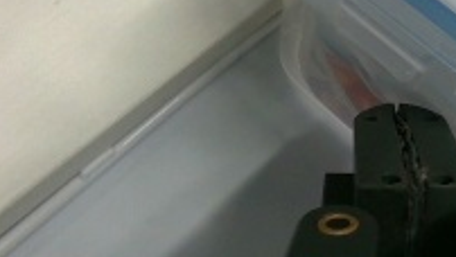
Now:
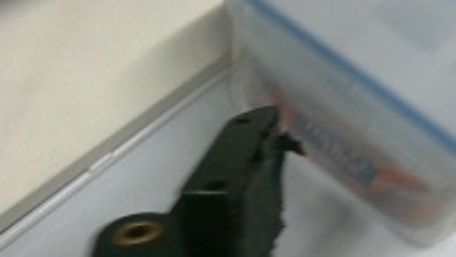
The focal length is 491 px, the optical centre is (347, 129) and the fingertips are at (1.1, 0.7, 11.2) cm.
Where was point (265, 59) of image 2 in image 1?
[340, 24]
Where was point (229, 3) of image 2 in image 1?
out of view
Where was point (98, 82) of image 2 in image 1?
[90, 45]
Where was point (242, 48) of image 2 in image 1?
out of view
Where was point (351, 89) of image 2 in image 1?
out of view
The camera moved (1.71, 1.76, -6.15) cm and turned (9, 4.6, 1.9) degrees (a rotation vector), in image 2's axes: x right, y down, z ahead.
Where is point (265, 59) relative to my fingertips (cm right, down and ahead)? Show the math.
Same point in image 1: (340, 24)
Lens distortion: small
With the camera's turn undone = (340, 24) rotated by (-9, -4.6, -1.9) degrees = (299, 103)
Shift in y = 103 - 59 = 44 px
Pixels from centre = 103 - 129 = -26 px
Depth = (focal length · move down - pixels from centre · move ahead) / shift = (491 · 1.76 - (-26) · (-6.15)) / 44 = (864.16 - 159.9) / 44 = 704.26 / 44 = 16.0 cm
Right of the camera = (x - centre x) · depth / focal length = (265 - 347) · 16.0 / 491 = -2.7 cm
Down from the camera = (y - centre y) · depth / focal length = (59 - 129) · 16.0 / 491 = -2.3 cm
Offset = (right, down, depth) - fingertips = (-2.7, -2.3, 16.0) - (1.1, 0.7, 11.2) = (-3.8, -3.0, 4.8) cm
Between the fingers? no
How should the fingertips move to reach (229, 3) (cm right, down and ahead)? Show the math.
Same point in image 1: out of view, so can't triangulate
Estimated depth ≈ 15.7 cm
Right of the camera = (x - centre x) · depth / focal length = (229 - 347) · 15.7 / 491 = -3.8 cm
Down from the camera = (y - centre y) · depth / focal length = (3 - 129) · 15.7 / 491 = -4.0 cm
Offset = (right, down, depth) - fingertips = (-3.8, -4.0, 15.7) - (1.1, 0.7, 11.2) = (-4.9, -4.7, 4.5) cm
Between the fingers? no
